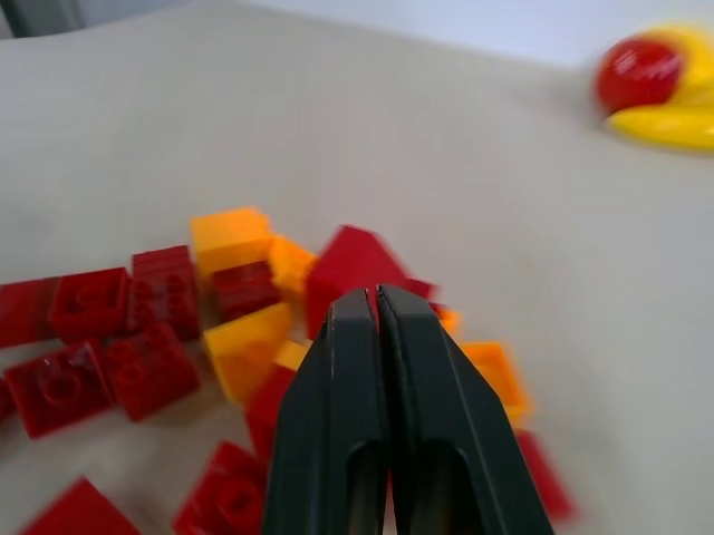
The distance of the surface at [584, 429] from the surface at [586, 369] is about 3.2 cm.
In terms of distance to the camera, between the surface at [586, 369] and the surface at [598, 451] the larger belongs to the surface at [586, 369].
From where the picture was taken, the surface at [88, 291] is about 17.9 cm away.
